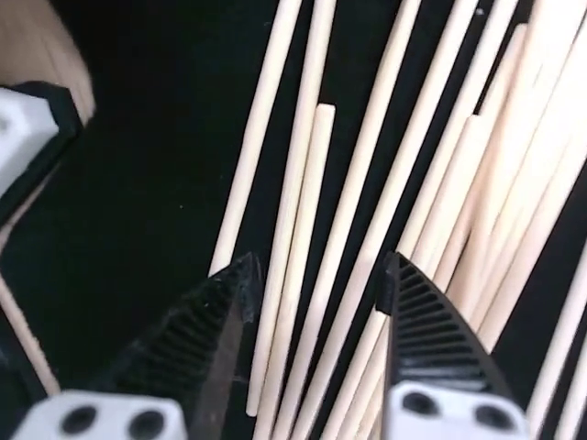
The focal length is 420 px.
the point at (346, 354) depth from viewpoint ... 5.9 in
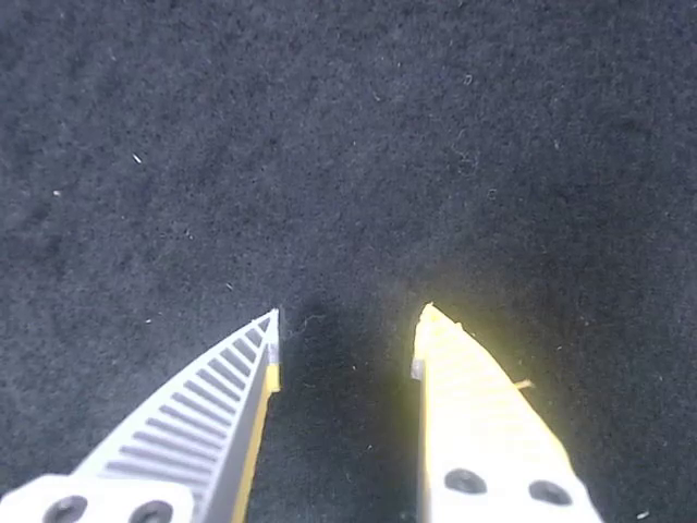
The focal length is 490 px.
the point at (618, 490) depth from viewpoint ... 5.6 in
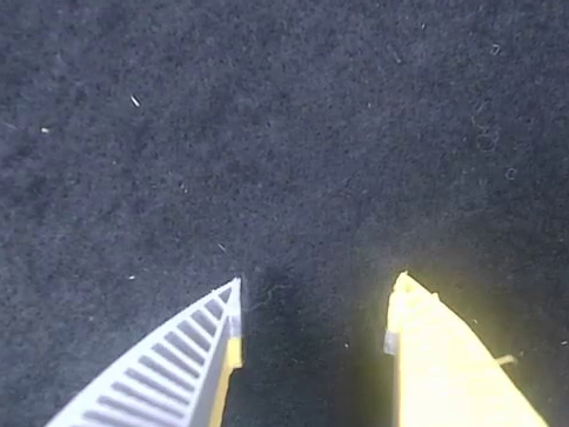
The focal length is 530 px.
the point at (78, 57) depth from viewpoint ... 5.1 in
